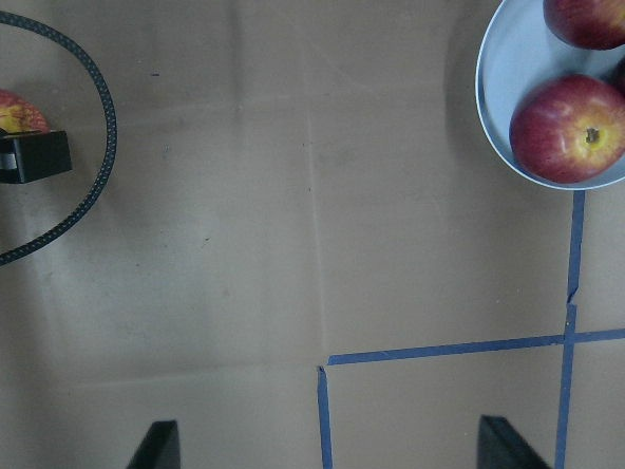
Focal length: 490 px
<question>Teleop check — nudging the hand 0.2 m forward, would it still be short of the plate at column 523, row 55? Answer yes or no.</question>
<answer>Yes</answer>
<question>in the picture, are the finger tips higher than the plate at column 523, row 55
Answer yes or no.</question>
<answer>No</answer>
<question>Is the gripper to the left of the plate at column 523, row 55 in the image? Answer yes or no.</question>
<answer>Yes</answer>
